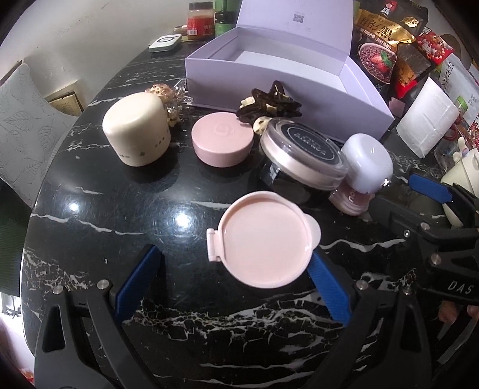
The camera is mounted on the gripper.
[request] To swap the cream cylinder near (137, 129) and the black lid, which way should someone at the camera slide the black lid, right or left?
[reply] Left
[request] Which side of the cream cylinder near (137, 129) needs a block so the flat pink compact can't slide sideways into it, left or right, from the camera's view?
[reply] Right
